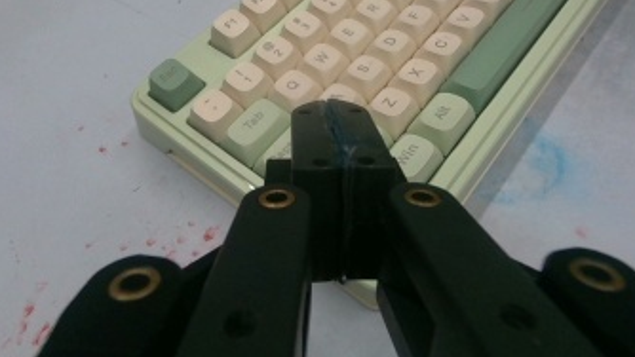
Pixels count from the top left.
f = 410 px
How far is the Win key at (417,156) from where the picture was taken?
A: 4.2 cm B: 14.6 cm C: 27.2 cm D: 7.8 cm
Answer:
B
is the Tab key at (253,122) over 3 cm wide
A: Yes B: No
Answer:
B
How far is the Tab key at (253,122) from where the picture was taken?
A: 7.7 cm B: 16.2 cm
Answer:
B
